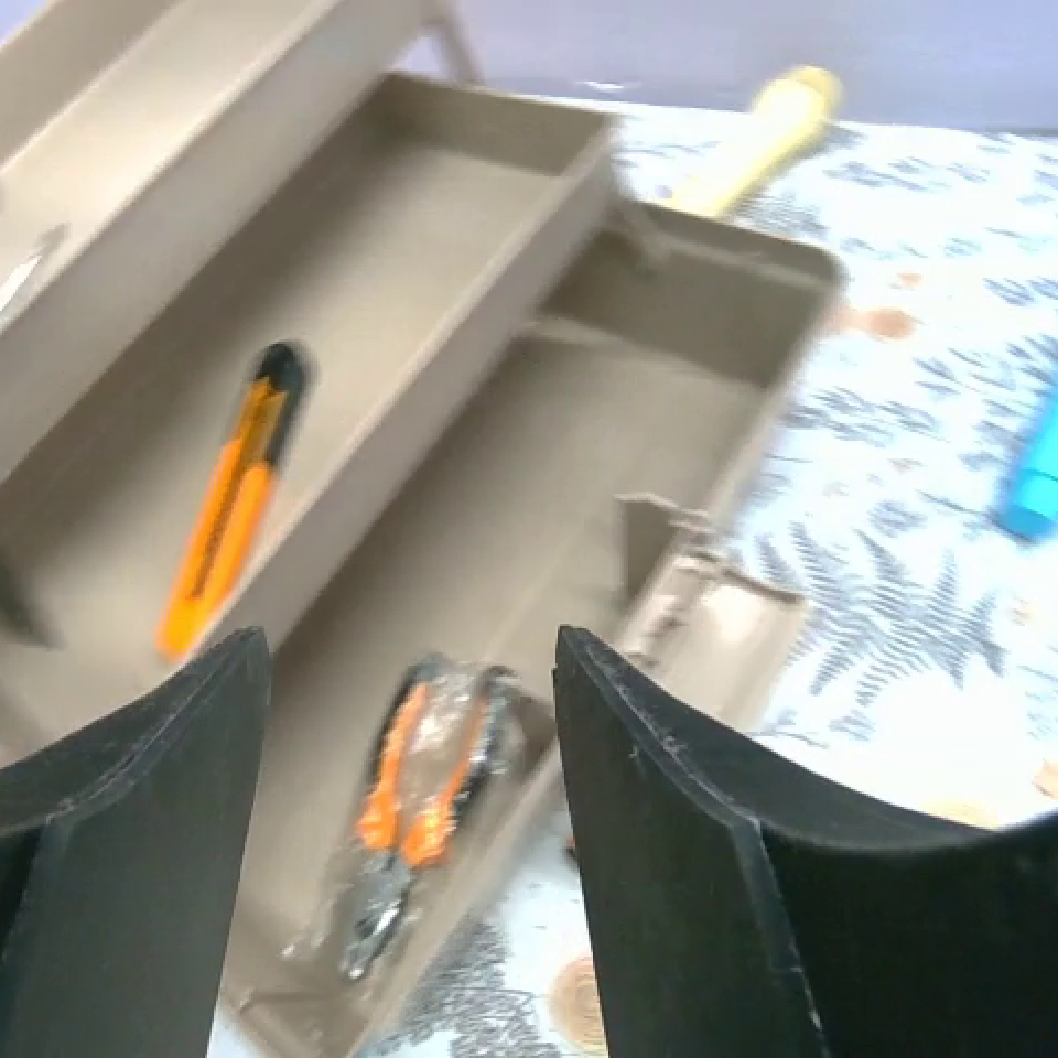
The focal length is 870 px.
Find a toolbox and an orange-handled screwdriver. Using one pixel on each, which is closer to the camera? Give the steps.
Toolbox: at (556, 364), depth ≈ 55.5 cm
Orange-handled screwdriver: at (247, 468), depth ≈ 38.1 cm
Comparison: 38.1 < 55.5
Closer to the camera: orange-handled screwdriver
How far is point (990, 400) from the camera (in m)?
0.475
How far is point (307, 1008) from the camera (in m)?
0.352
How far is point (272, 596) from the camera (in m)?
0.332
